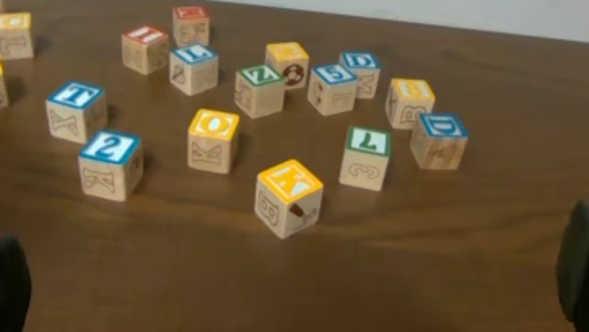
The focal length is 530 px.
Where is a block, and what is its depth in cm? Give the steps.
Location: (288, 189)
Edges: (262, 172), (312, 222)
Span in the image = sqrt((312 - 262)^2 + (222 - 172)^2) = 71 px
True span ≈ 4.4 cm
Depth = focal length * true span / span in the image = 530 * 4.4 / 71 = 32.8 cm
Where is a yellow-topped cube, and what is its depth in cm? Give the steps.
Location: (213, 139)
Edges: (207, 169), (217, 111)
Span in the image = sqrt((217 - 207)^2 + (169 - 111)^2) = 59 px
True span ≈ 4.0 cm
Depth = focal length * true span / span in the image = 530 * 4.0 / 59 = 35.9 cm
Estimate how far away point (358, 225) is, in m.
0.334
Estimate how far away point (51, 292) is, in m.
0.273
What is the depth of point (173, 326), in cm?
26.3
